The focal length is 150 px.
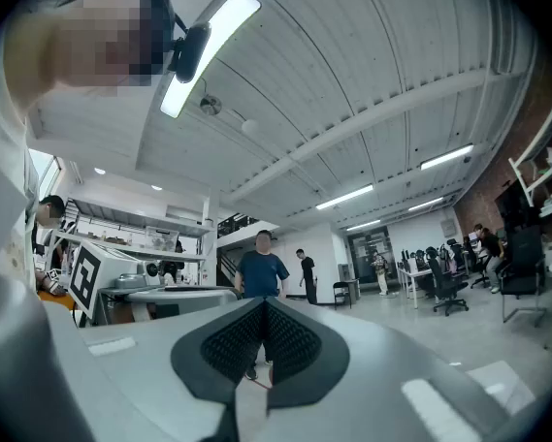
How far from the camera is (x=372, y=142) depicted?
6.514 feet

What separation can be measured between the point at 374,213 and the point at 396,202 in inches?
33.34

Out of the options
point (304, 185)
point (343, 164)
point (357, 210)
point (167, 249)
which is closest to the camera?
point (167, 249)

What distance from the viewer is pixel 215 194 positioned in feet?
9.110

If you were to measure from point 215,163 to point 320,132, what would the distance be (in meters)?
1.671

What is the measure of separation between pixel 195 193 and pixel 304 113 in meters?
2.209

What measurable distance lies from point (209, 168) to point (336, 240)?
444.3 cm

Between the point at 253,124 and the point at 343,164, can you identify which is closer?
the point at 253,124

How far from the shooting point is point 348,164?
8.219 ft

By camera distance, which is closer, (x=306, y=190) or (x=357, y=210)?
(x=306, y=190)

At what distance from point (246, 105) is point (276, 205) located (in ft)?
8.634

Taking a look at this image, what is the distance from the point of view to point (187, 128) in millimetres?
1546

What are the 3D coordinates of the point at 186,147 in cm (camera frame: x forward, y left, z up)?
(182.9, 129.0, 108.7)

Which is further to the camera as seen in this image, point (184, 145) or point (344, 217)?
point (344, 217)

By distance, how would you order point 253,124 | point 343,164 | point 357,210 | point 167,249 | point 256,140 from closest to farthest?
point 253,124 < point 167,249 < point 256,140 < point 343,164 < point 357,210

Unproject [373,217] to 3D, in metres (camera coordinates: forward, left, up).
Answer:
(4.833, -3.520, 0.149)

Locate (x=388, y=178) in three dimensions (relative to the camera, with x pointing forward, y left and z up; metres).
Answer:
(2.943, -2.635, 1.007)

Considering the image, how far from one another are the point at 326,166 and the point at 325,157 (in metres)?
0.229

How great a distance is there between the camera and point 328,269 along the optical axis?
4.495 metres

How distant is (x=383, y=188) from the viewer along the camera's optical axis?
3.061 meters

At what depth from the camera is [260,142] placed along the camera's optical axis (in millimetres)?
1982

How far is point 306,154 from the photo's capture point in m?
1.989

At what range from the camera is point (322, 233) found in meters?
4.953
